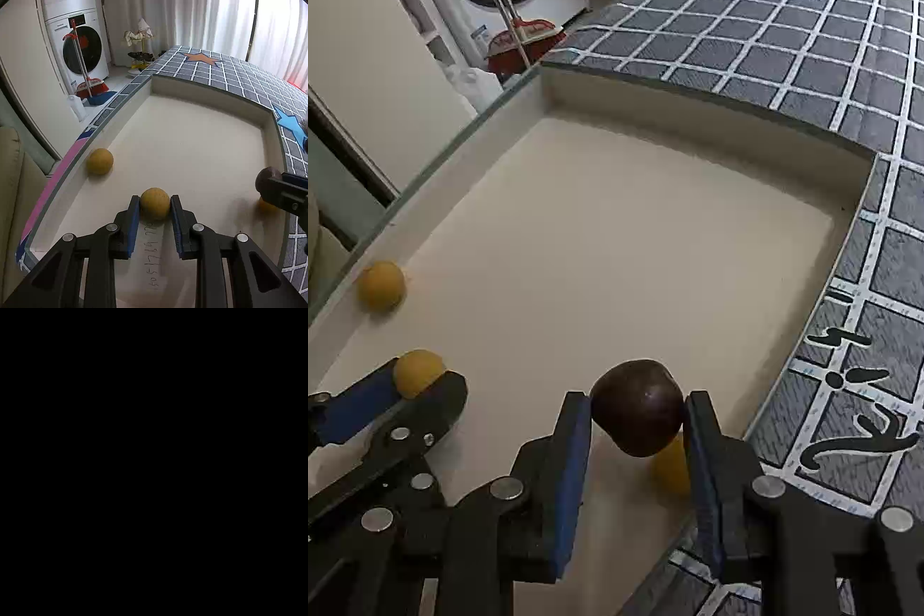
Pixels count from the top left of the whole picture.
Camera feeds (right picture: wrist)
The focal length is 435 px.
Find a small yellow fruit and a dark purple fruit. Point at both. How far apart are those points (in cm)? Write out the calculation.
Small yellow fruit: pixel (671, 467), depth ≈ 13.5 cm
Dark purple fruit: pixel (637, 407), depth ≈ 11.7 cm
Difference in the image plane ≈ 2.8 cm
Depth difference = 13.5 - 11.7 = 1.8 cm
Straight-line distance = √(difference in the image plane² + depth difference²) = √(2.8² + 1.8²) = 3.3 cm
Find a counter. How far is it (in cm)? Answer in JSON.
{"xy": [891, 49], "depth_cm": 24.2}
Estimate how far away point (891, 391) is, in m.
0.15
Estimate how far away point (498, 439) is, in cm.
17.0
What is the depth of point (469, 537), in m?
0.06
